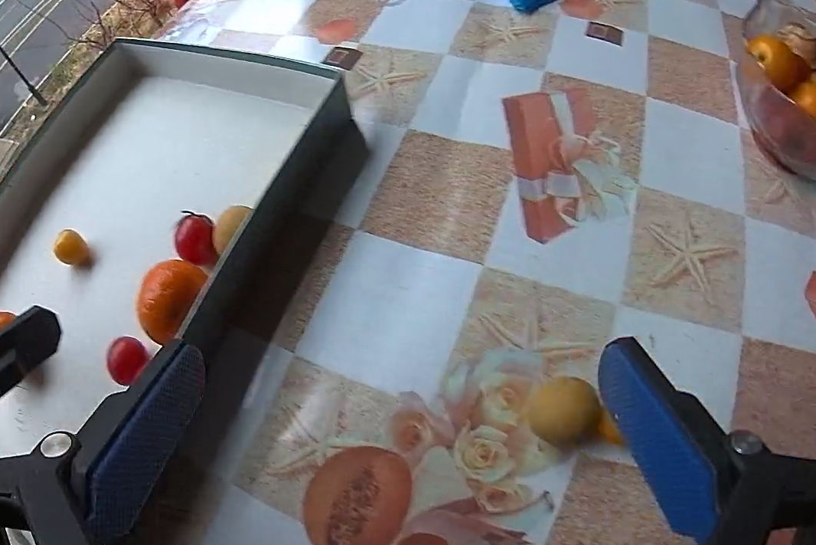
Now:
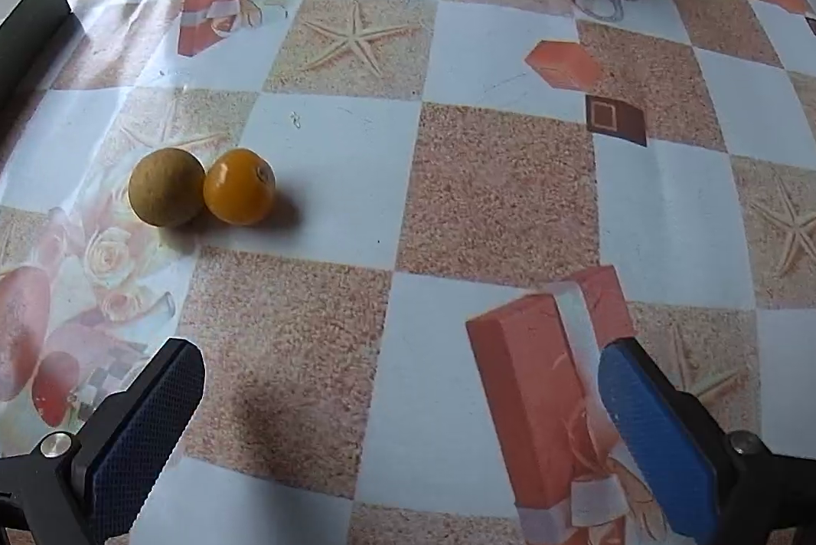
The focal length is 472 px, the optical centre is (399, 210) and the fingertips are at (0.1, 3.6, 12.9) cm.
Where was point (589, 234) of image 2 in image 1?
out of view
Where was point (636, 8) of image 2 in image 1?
out of view
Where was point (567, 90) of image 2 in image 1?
out of view
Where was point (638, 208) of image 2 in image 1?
out of view
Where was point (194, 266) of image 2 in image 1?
[571, 471]
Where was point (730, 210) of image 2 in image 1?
out of view
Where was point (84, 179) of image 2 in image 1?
[444, 368]
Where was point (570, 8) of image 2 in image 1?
out of view
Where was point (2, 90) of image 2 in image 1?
[288, 212]
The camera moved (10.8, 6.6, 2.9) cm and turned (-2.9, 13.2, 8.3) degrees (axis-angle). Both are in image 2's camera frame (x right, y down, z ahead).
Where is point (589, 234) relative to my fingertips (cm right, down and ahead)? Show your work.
In image 1: out of view, so can't triangulate
Depth by eye: about 14.1 cm
Right of the camera: about 6.0 cm
Down from the camera: about 0.8 cm
Offset = (right, down, depth) - fingertips = (6.0, 0.8, 14.1) - (0.1, 3.6, 12.9) = (5.9, -2.8, 1.2) cm
Would the fingertips close on that exact spot? no
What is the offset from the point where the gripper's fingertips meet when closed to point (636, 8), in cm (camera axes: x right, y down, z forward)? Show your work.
In image 1: out of view, so can't triangulate
Depth by eye: about 19.9 cm
Right of the camera: about 11.9 cm
Down from the camera: about -10.1 cm
Offset = (right, down, depth) - fingertips = (11.9, -10.1, 19.9) - (0.1, 3.6, 12.9) = (11.8, -13.7, 7.0) cm
Would the fingertips close on that exact spot? no
